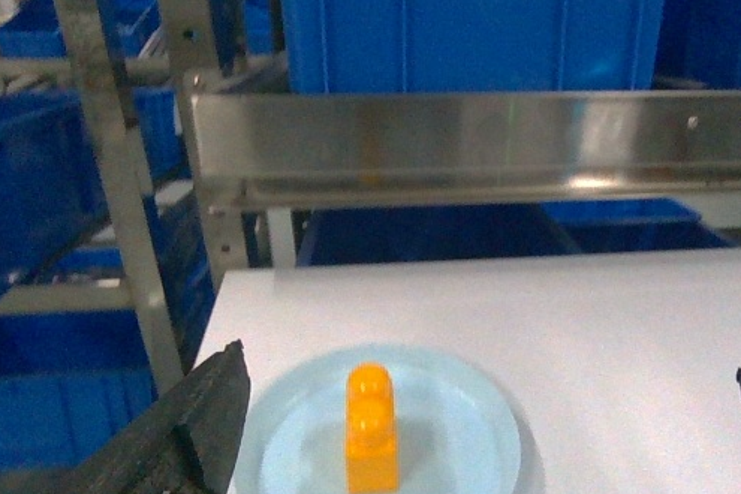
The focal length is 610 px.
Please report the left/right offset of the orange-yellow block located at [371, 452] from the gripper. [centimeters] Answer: left: 4.7 cm
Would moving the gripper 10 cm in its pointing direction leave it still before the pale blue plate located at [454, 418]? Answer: yes
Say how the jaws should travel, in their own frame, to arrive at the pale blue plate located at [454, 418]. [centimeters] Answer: right: 0.3 cm, down: 25.5 cm and forward: 22.7 cm
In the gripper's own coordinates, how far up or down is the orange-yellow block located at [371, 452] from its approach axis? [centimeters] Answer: down: 22.0 cm
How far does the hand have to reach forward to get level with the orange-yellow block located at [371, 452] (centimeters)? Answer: about 16.8 cm
